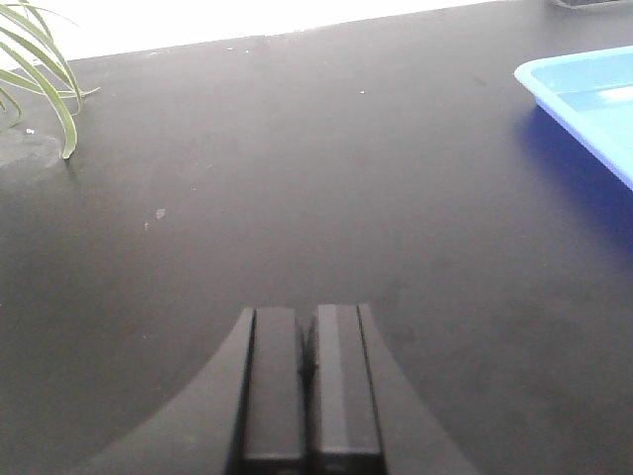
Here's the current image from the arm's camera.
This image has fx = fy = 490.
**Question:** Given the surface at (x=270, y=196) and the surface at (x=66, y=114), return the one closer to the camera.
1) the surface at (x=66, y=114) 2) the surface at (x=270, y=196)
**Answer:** 2

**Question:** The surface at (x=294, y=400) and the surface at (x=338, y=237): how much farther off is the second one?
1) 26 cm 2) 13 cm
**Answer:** 1

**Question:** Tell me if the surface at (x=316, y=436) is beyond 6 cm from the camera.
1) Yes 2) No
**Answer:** 1

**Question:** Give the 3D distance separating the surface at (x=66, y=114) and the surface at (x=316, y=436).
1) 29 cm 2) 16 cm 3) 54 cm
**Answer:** 3

